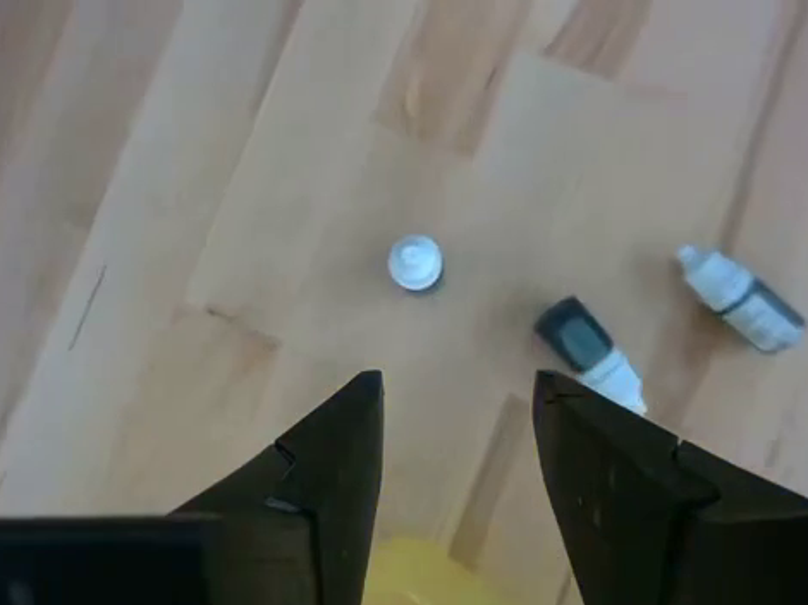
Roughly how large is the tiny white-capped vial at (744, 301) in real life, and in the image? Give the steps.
Actual size ≈ 4.9 cm
Endpoints: (681, 247), (793, 344)
Size in pixels = √((793 − 681)² + (344 − 247)²) = 148 px
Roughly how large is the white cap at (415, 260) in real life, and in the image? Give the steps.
Actual size ≈ 1.7 cm
Endpoints: (415, 236), (415, 289)
Size in pixels = 289 − 236 = 53 px
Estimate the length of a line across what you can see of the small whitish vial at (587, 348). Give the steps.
Actual size ≈ 5.1 cm
Endpoints: (550, 307), (644, 412)
Size in pixels = √((644 − 550)² + (412 − 307)²) = 141 px
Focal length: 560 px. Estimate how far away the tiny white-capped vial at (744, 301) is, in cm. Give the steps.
Depth = focal length × actual size / size in pixels = 560 × 4.9 / 148 = 18.5 cm
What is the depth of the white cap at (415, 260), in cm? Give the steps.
Depth = focal length × actual size / size in pixels = 560 × 1.7 / 53 = 18.0 cm
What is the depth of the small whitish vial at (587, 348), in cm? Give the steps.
Depth = focal length × actual size / size in pixels = 560 × 5.1 / 141 = 20.3 cm
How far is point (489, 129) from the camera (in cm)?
21.8
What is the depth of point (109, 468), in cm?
21.6
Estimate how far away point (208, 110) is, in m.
0.22
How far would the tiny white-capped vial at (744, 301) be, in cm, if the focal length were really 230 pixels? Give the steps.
Depth = focal length × actual size / size in pixels = 230 × 4.9 / 148 = 7.6 cm
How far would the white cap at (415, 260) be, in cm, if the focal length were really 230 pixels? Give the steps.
Depth = focal length × actual size / size in pixels = 230 × 1.7 / 53 = 7.4 cm
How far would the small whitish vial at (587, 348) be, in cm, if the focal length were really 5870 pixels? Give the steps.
Depth = focal length × actual size / size in pixels = 5870 × 5.1 / 141 = 212.3 cm
